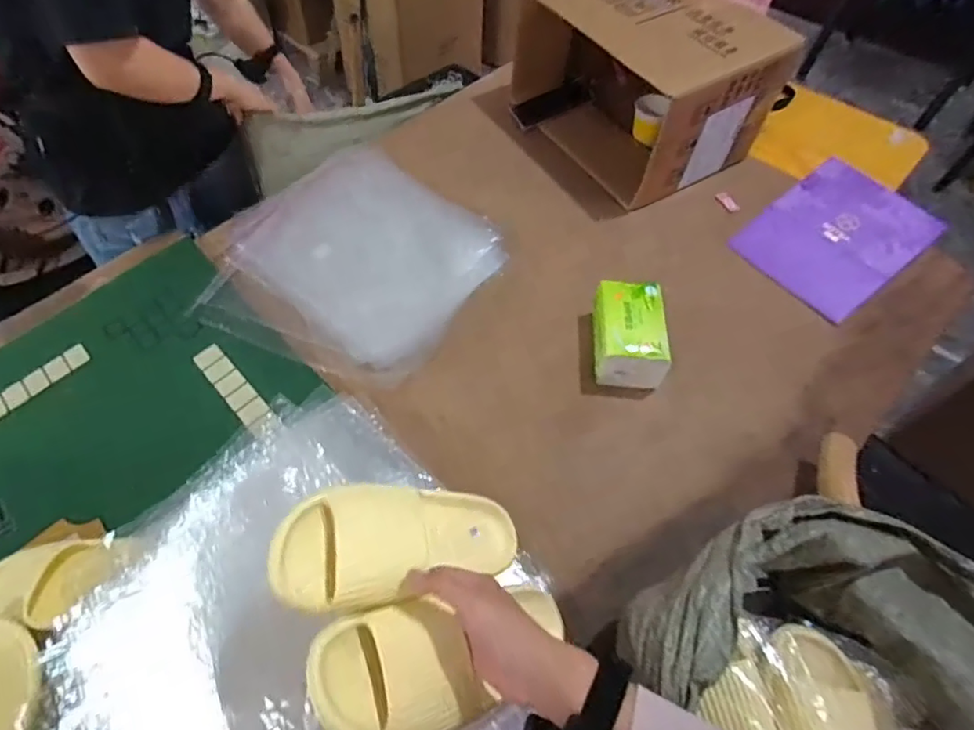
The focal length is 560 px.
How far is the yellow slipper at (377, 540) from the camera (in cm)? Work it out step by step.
Opposite edges: (267, 564), (512, 520)
Real size parallel to the image plane ≈ 22.9 cm
Size in the image = √((512 − 267)² + (564 − 520)²) = 249 px
Depth = focal length × real size ÷ size in the image = 560 × 22.9 ÷ 249 = 51.5 cm
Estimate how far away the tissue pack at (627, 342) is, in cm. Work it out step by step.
Opposite edges: (632, 282), (633, 390)
Real size parallel to the image plane ≈ 15.6 cm
Size in the image = √((633 − 632)² + (390 − 282)²) = 108 px
Depth = focal length × real size ÷ size in the image = 560 × 15.6 ÷ 108 = 80.9 cm
